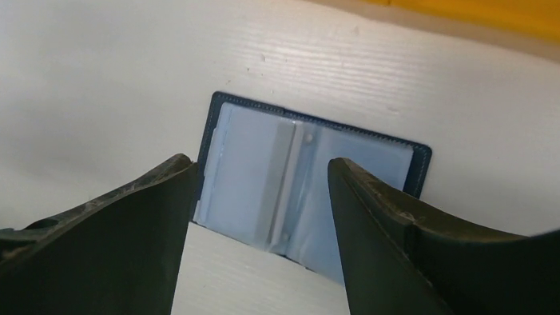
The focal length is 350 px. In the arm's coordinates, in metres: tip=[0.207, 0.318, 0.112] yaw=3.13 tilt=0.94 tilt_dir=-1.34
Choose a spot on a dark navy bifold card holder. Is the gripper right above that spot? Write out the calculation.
Dark navy bifold card holder: pixel (270, 146)
Where the gripper would land: (305, 153)
Gap right in the picture ≈ -0.025 m
Gap up in the picture ≈ 0.004 m
Picture right, in the arm's axes = (cos(yaw), sin(yaw)) = (cos(3.13), sin(3.13)) = (-1.000, 0.012)
Picture up, in the arm's axes = (-sin(yaw), cos(yaw)) = (-0.012, -1.000)
Move = gap right · picture right + gap up · picture up = -0.025 · (-1.000, 0.012) + 0.004 · (-0.012, -1.000) = (0.025, -0.004) m
Target = tip + move = (0.207, 0.318) + (0.025, -0.004) = (0.232, 0.314) m
Length of the move = √(0.025² + (-0.004)²) = 0.025 m
Lined up (within 0.02 m)? 0.025 ≥ 0.02, so no
